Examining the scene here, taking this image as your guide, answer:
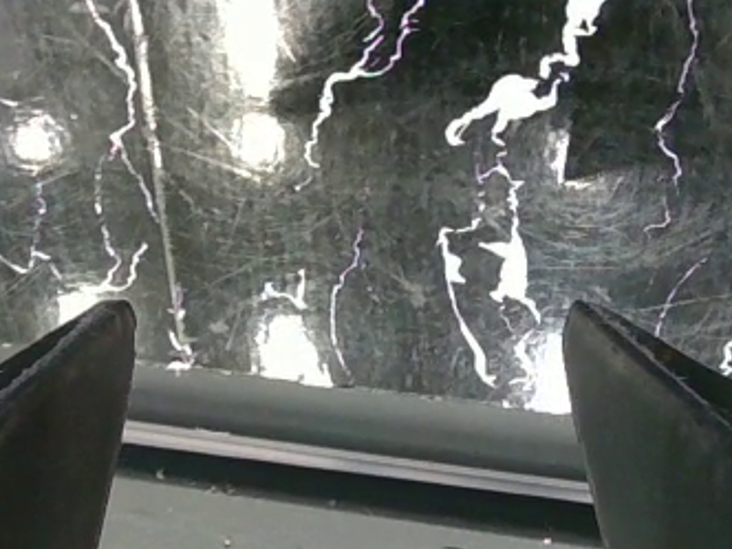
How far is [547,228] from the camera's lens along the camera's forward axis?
17.8cm

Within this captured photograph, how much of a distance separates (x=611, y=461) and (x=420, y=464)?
0.11 meters

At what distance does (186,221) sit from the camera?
7.68 inches

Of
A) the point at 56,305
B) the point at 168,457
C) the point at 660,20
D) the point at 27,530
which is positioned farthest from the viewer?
the point at 168,457

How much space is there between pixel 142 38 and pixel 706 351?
0.445ft

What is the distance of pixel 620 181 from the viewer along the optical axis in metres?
0.17

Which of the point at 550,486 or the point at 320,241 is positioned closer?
the point at 320,241

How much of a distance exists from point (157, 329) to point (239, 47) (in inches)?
3.16

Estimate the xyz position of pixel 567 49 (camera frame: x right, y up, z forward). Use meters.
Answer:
(0.037, 0.041, 0.155)

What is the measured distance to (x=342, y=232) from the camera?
0.19 metres

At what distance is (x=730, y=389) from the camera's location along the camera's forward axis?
0.10 metres

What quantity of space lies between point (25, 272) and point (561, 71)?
0.14 meters

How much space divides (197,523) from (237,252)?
0.322 ft

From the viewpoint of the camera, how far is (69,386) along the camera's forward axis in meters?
0.12

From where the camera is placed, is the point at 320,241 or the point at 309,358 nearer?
the point at 320,241

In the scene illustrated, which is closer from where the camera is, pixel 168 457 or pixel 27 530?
pixel 27 530

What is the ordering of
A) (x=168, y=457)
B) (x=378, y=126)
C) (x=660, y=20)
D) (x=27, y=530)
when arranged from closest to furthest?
(x=27, y=530) < (x=660, y=20) < (x=378, y=126) < (x=168, y=457)

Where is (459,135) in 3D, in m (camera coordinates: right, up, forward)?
(0.018, 0.028, 0.170)

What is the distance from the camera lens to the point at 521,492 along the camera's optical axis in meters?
0.23

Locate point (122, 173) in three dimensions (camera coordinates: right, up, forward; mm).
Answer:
(-54, 23, 191)

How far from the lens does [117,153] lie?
18.8cm

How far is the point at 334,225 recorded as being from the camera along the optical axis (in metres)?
0.19

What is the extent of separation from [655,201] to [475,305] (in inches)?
1.79
